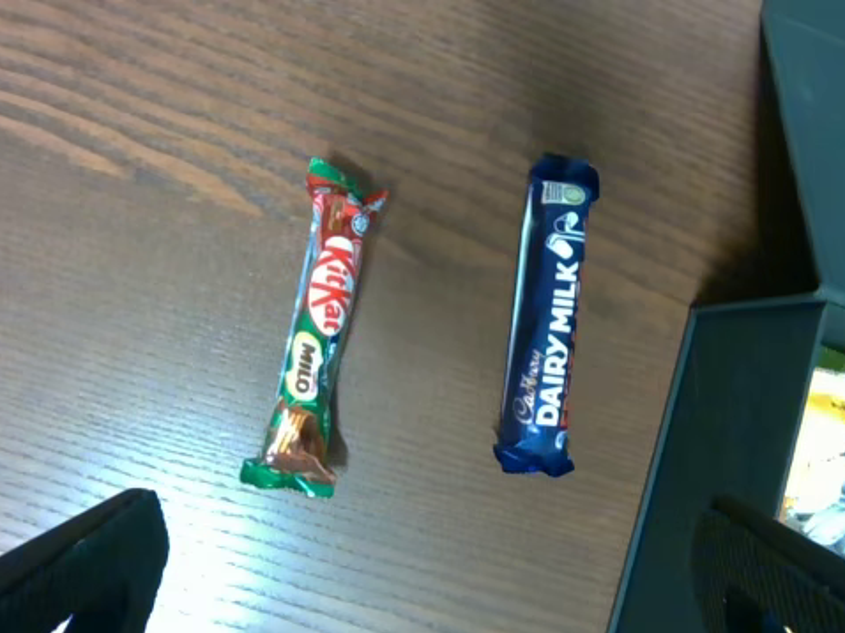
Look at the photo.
Tell me which way, left or right, the TCP should go for the blue packet at pixel [531, 449].
=> Relative to the end effector, the blue packet at pixel [531, 449] falls on the right.
Tell me how far into the scene the blue packet at pixel [531, 449] sits, measured from the camera.
=> From where the picture was taken, the blue packet at pixel [531, 449] is about 0.255 m away.
